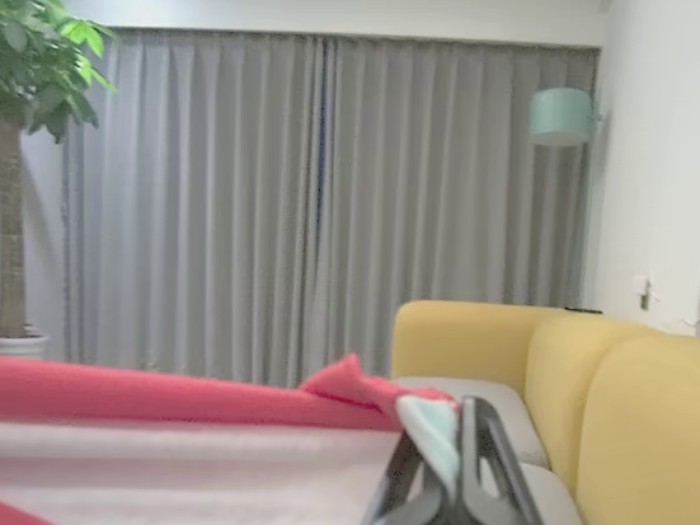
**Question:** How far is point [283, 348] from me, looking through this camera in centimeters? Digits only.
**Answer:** 363

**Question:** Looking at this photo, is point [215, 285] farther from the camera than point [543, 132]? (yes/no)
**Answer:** yes

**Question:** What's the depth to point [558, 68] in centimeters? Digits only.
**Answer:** 346

